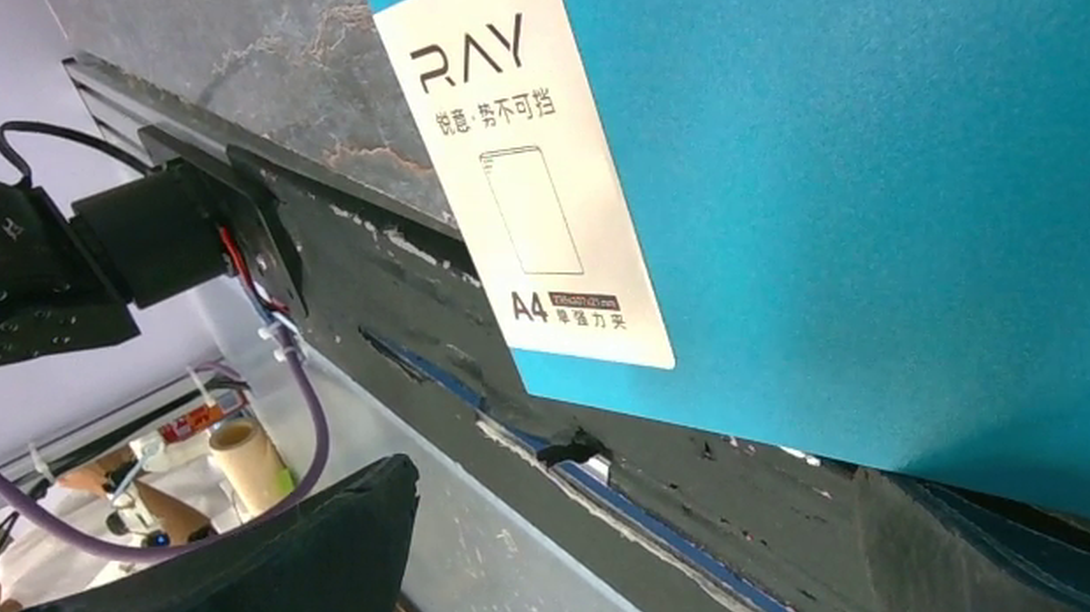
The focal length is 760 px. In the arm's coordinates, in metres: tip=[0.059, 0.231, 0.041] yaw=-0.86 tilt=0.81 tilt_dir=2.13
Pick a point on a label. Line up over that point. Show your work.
Label: pixel (531, 159)
Spot straight below the gripper: (706, 414)
Gap right in the image ~ -0.048 m
Gap up in the image ~ 0.043 m
Image right, in the arm's axes = (cos(yaw), sin(yaw)) = (cos(-0.86), sin(-0.86)) = (0.652, -0.758)
Image up, in the arm's axes = (-sin(yaw), cos(yaw)) = (0.758, 0.652)
Move = gap right * image right + gap up * image up = -0.048 * (0.652, -0.758) + 0.043 * (0.758, 0.652) = (0.001, 0.064) m
New position = tip + move = (0.059, 0.231) + (0.001, 0.064) = (0.060, 0.295) m
Length of the move = sqrt(0.001**2 + 0.064**2) = 0.064 m
Lined up before moving (within 0.02 m)? 0.064 >= 0.02, so no
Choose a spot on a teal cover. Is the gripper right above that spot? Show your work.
Teal cover: pixel (987, 204)
Spot straight below the gripper: (706, 414)
Gap right in the image ~ 0.039 m
Gap up in the image ~ 0.065 m
Image right, in the arm's axes = (cos(yaw), sin(yaw)) = (cos(-0.86), sin(-0.86)) = (0.652, -0.758)
Image up, in the arm's axes = (-sin(yaw), cos(yaw)) = (0.758, 0.652)
Move = gap right * image right + gap up * image up = 0.039 * (0.652, -0.758) + 0.065 * (0.758, 0.652) = (0.075, 0.013) m
New position = tip + move = (0.059, 0.231) + (0.075, 0.013) = (0.134, 0.244) m
Length of the move = sqrt(0.075**2 + 0.013**2) = 0.076 m
Lined up (within 0.02 m)? 0.076 >= 0.02, so no
